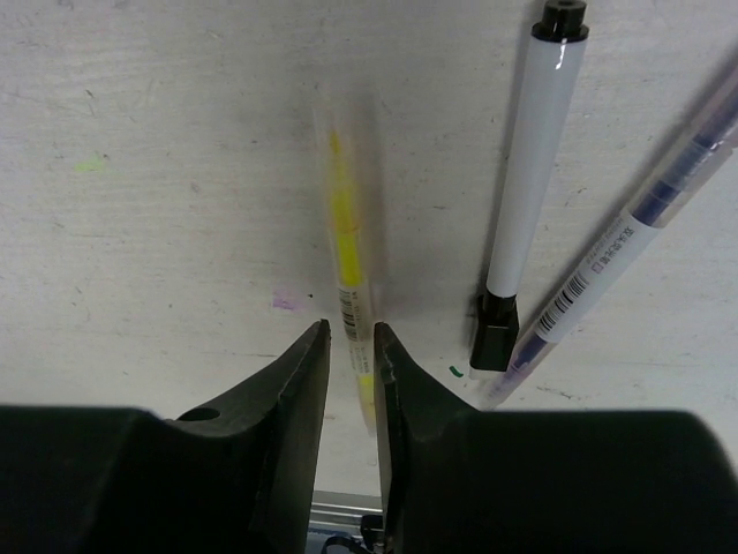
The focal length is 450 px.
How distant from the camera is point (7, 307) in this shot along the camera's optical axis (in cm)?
18.0

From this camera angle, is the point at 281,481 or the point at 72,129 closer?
the point at 281,481

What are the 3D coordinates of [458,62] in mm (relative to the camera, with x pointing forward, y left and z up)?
(92, -18, 45)

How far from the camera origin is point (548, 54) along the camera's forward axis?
0.08 meters

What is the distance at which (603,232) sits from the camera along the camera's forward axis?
0.12m

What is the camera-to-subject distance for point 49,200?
0.13 meters

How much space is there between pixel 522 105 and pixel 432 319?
7.8 cm

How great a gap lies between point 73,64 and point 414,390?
10.6 centimetres

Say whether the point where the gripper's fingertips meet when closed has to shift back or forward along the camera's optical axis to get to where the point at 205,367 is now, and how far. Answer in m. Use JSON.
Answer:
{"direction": "forward", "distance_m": 0.046}

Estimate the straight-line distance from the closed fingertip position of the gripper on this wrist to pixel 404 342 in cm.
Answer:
2.4

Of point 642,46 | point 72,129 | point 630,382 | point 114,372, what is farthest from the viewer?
point 114,372

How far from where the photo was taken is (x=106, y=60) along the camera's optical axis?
3.96 inches

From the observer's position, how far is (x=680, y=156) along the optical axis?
96mm

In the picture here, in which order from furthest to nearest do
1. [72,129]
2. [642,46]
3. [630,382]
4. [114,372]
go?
[114,372]
[630,382]
[72,129]
[642,46]

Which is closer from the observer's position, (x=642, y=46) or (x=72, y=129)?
(x=642, y=46)

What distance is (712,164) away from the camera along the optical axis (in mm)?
94

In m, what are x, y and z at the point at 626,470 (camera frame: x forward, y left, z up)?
(0.032, -0.018, -0.013)

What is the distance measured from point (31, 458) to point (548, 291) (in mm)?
129

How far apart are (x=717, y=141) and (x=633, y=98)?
0.76 inches

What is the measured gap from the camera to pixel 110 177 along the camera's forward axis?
0.410 ft

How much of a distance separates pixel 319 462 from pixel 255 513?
0.678ft

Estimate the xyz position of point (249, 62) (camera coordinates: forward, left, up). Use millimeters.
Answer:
(97, 26, 48)

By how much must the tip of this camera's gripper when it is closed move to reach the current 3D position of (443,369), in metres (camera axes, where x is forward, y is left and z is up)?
(0.025, -0.035, -0.017)

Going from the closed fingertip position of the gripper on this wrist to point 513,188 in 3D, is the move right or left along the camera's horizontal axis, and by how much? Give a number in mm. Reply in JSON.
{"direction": "right", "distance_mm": 41}

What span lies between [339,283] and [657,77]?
0.09 m

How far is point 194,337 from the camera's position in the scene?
18.0cm

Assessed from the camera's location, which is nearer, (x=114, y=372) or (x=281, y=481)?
(x=281, y=481)
